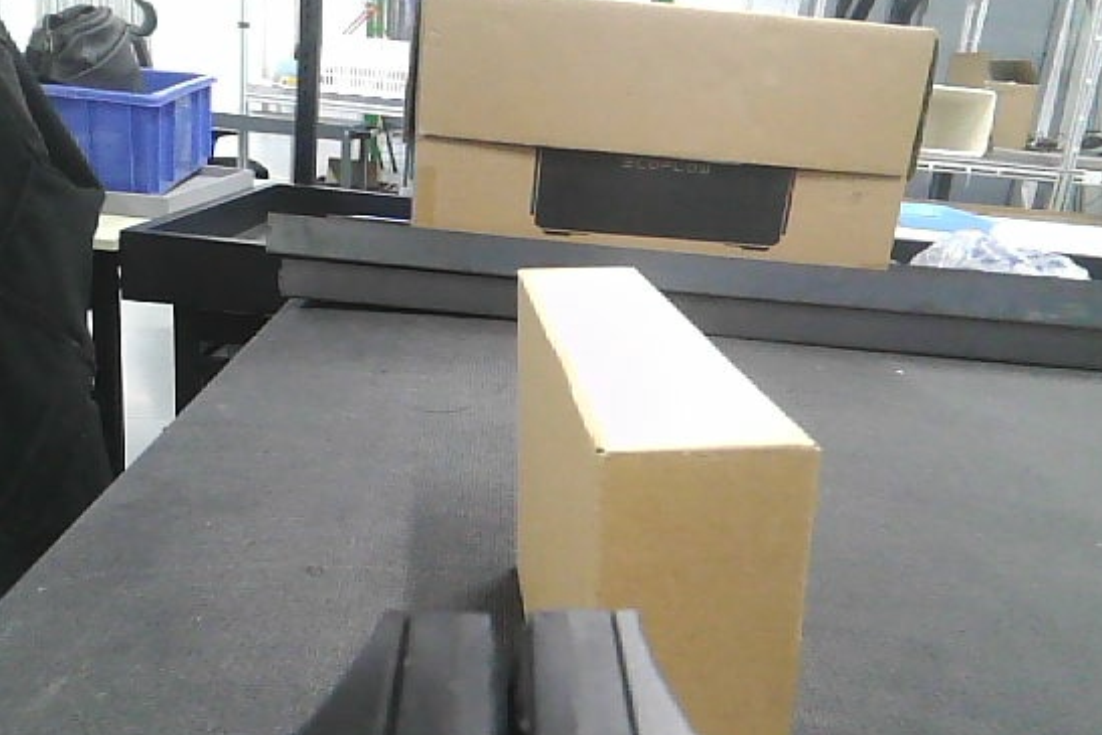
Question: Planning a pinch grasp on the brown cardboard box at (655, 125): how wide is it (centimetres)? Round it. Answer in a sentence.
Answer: Edge to edge, the brown cardboard box at (655, 125) spans 22 cm.

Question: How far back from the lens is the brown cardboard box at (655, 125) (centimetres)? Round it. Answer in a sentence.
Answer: The brown cardboard box at (655, 125) has a depth from the camera of 93 cm.

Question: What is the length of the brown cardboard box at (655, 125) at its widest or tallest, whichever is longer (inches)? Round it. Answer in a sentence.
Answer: At its longest, the brown cardboard box at (655, 125) measures roughly 18 in.

